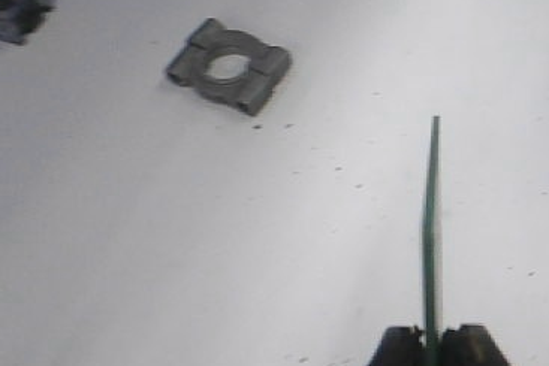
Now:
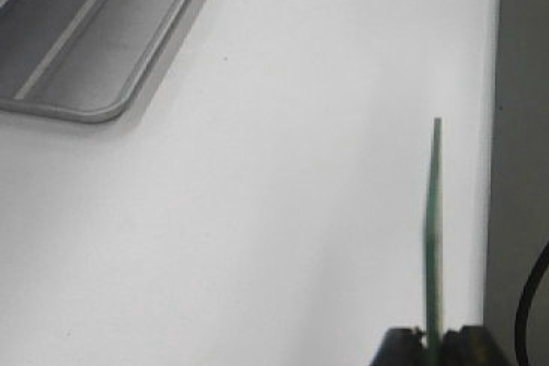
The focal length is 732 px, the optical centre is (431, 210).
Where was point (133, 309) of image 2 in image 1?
[448, 42]
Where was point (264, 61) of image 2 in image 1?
out of view
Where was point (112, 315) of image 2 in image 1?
[434, 44]
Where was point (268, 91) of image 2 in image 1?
out of view
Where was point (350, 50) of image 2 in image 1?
out of view
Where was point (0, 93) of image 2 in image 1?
out of view
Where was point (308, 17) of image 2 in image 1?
out of view
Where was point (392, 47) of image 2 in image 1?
out of view
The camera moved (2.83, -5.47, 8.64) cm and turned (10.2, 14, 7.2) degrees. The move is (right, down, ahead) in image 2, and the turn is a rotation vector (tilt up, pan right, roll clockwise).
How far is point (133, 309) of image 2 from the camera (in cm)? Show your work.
Match in image 1: (448, 42)
Lens distortion: small
Without the rotation = (448, 42) rotated by (-10.2, -14, -7.2) degrees = (255, 183)
Shift in y = 183 - 309 = -126 px
Pixels from centre = 183 - 210 = -27 px
Depth = (focal length * move down - pixels from centre * move ahead) / shift = (732 * (-5.47) - (-27) * 8.64) / (-126) = (-4004.04 - (-233.28)) / (-126) = -3770.76 / (-126) = 29.9 cm
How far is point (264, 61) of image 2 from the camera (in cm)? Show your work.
Match in image 1: out of view, so can't triangulate
Depth by eye ≈ 41.1 cm
